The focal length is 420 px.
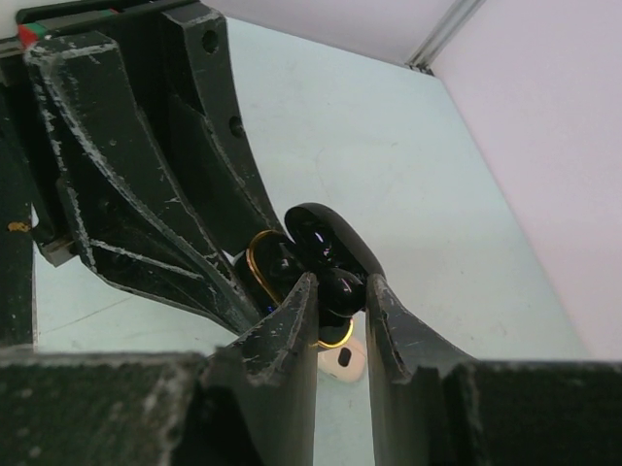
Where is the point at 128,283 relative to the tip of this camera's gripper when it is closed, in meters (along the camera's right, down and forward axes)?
(-0.087, 0.003, 0.033)

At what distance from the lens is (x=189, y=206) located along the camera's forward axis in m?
0.153

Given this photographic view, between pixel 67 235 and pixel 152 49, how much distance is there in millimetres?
83

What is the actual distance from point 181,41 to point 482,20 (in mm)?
814

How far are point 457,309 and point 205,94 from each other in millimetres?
472

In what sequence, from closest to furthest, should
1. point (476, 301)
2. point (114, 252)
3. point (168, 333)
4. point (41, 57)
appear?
point (41, 57)
point (114, 252)
point (168, 333)
point (476, 301)

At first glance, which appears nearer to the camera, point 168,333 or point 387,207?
point 168,333

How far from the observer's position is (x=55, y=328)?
324 mm

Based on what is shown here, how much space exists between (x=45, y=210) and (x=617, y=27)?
0.756 meters

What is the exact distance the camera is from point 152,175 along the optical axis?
0.143 meters

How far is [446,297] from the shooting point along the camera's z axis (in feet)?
1.769

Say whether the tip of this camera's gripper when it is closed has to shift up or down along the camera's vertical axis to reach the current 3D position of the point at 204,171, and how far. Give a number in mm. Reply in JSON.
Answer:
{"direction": "up", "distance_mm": 43}

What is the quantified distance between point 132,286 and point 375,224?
0.398 m

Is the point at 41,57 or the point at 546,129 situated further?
the point at 546,129

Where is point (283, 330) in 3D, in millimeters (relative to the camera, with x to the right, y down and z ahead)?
(-6, 22, 95)

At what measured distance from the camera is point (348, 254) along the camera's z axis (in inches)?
6.10

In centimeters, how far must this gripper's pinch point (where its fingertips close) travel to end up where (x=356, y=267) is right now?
0.9

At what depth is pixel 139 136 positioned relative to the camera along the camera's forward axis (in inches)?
5.44

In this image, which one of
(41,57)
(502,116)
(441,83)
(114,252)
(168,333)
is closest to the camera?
(41,57)

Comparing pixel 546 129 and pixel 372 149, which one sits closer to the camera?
pixel 372 149

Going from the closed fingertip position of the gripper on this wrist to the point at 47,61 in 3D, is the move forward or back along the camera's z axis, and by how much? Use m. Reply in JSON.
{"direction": "back", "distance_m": 0.034}

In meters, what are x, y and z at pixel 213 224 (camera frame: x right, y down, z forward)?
(-0.044, -0.004, 0.193)

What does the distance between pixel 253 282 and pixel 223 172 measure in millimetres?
45

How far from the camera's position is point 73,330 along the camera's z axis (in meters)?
0.329

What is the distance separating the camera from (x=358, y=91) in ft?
2.249

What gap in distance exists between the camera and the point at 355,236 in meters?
0.161

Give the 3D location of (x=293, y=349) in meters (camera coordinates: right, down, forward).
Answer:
(-0.003, 0.023, 0.084)
